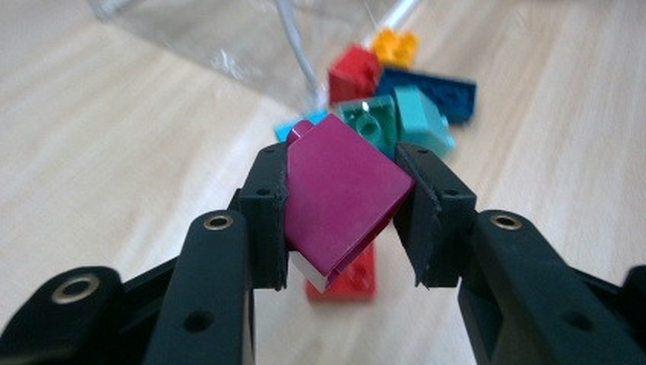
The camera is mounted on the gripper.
The camera sees the spot at (163, 154) at a depth of 21.6cm.
The range from the camera to the flat red brick near (351, 279) is 14.6cm.
Of the magenta brick near (343, 195) and the spot at (182, 266), the camera is closer to the spot at (182, 266).
As far as I can tell, the spot at (258, 193) is 8.2cm from the camera.
